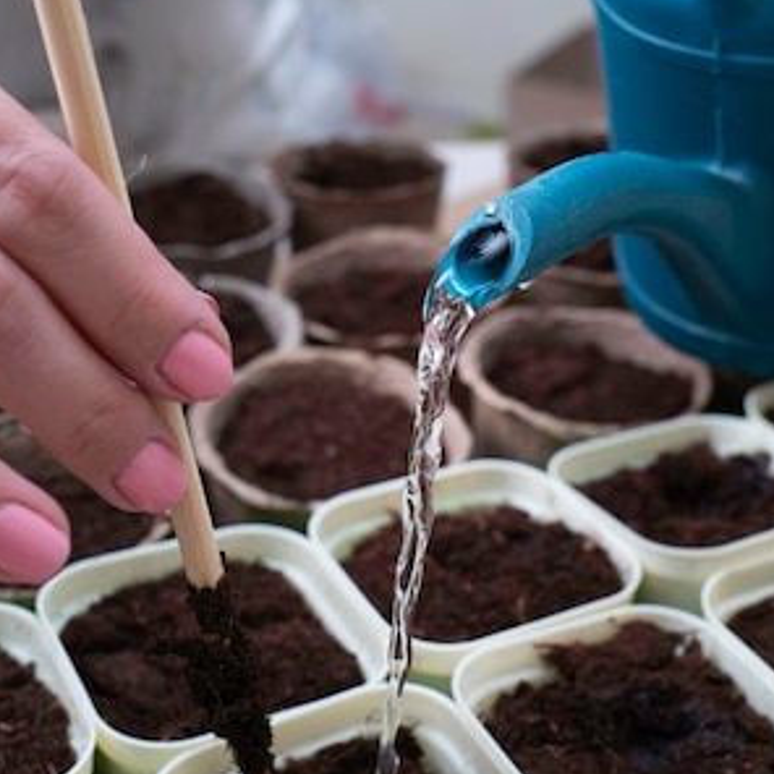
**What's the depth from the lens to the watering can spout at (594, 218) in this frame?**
44 centimetres

